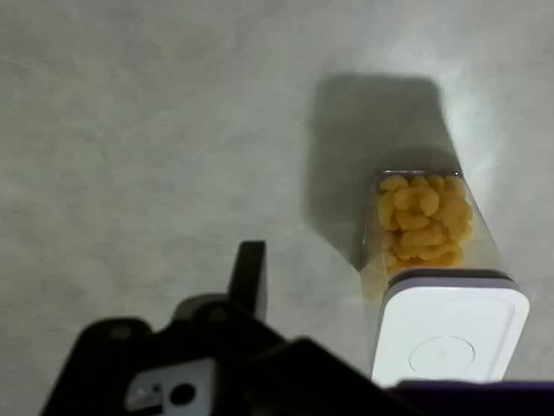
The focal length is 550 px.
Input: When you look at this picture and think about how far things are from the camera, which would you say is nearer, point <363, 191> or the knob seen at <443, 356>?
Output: knob seen at <443, 356>
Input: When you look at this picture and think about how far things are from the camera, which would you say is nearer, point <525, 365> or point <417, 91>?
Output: point <417, 91>
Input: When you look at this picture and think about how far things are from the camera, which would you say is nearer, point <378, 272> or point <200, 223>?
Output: point <378, 272>
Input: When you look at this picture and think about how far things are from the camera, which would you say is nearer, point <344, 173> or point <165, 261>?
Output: point <344, 173>
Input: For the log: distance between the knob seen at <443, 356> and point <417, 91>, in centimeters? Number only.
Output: 22
